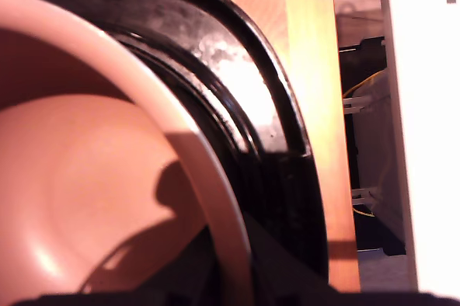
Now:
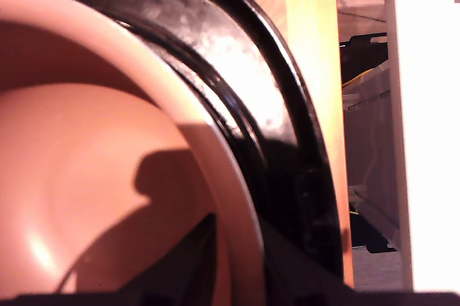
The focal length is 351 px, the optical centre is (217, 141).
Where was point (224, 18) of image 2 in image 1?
[217, 25]
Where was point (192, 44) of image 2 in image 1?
[190, 49]
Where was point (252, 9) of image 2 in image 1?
[241, 17]
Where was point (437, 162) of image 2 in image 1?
[436, 159]
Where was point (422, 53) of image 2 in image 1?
[418, 54]
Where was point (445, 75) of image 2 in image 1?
[441, 75]
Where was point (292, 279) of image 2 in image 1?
on the gripper
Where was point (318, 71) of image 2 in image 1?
[318, 73]
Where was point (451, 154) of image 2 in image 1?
[449, 152]
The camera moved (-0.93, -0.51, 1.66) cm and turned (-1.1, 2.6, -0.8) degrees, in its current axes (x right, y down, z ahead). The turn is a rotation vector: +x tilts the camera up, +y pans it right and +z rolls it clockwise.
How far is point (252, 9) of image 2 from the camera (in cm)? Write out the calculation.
Match in image 1: (241, 17)
Lens distortion: small
With the camera's turn undone = (241, 17) rotated by (1.1, -2.6, 0.8) degrees = (227, 10)
Shift in x = 227 - 252 = -25 px
Pixels from centre = 227 - 217 = 10 px
Depth = (focal length × move right - pixels from centre × move ahead) / shift = (351 × (-0.93) - 10 × 1.66) / (-25) = (-326.43 - 16.6) / (-25) = -343.03 / (-25) = 13.7 cm
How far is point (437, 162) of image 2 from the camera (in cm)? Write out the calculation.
Match in image 1: (436, 159)
Lens distortion: small
With the camera's turn undone = (436, 159) rotated by (1.1, -2.6, 0.8) degrees = (414, 155)
Shift in x = 414 - 437 = -23 px
Pixels from centre = 414 - 217 = 197 px
Depth = (focal length × move right - pixels from centre × move ahead) / shift = (351 × (-0.93) - 197 × 1.66) / (-23) = (-326.43 - 327.02) / (-23) = -653.45 / (-23) = 28.4 cm
